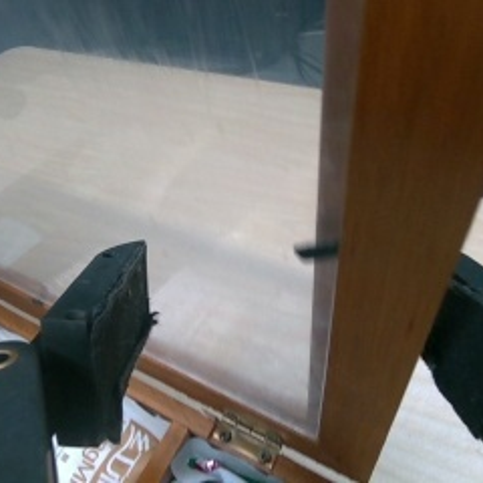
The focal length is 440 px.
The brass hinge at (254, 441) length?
0.024 metres.

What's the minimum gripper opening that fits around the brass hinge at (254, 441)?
0.011 metres.

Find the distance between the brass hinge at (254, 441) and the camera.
0.157 metres.

